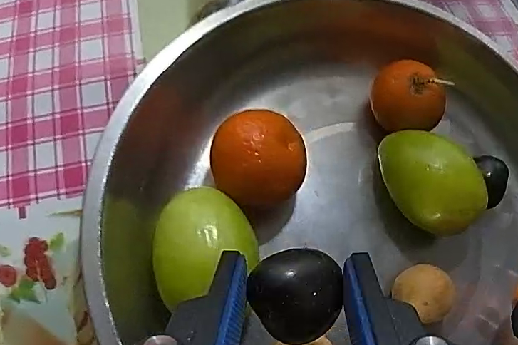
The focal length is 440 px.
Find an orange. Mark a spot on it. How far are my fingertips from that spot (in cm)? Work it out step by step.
Where the fingertips would meet: pixel (289, 262), depth ≈ 13.1 cm
Orange: pixel (256, 146), depth ≈ 16.0 cm
Forward = object depth - fingertip depth = 16.0 - 13.1 = 2.9 cm
Right of the fingertips ≈ -1.2 cm
Down from the fingertips ≈ -3.6 cm
Straight-line distance = √(forward² + right² + down²) = √(2.9² + (-1.2)² + (-3.6)²) = 4.8 cm
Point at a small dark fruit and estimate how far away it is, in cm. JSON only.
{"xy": [494, 172], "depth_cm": 19.1}
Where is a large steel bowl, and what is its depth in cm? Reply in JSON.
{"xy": [300, 53], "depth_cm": 20.8}
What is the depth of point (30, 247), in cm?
15.8
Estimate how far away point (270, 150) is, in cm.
16.1
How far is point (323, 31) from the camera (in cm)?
20.7
